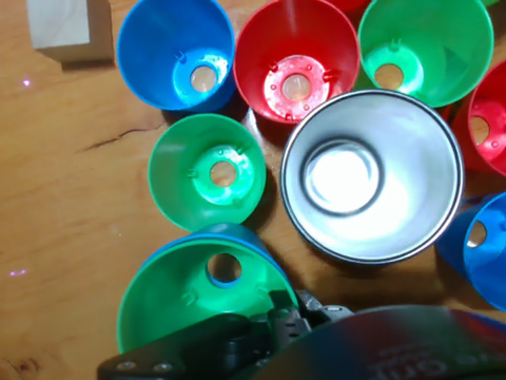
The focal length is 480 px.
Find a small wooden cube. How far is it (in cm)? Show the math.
Position in the image: (70, 22)
Endpoints: (31, 31), (111, 31)
Size in pixels = 111 − 31 = 80 px
Physical size ≈ 6.3 cm
Distance = focal length × physical size ÷ size in pixels = 480 × 6.3 ÷ 80 = 37.8 cm
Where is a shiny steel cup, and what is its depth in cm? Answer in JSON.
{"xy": [374, 168], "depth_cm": 37.4}
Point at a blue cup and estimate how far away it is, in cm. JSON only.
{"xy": [177, 36], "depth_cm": 36.3}
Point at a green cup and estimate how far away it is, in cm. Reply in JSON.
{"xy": [208, 140], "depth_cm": 37.4}
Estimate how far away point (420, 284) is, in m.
0.375
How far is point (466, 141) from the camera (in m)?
0.291
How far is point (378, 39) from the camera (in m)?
0.362
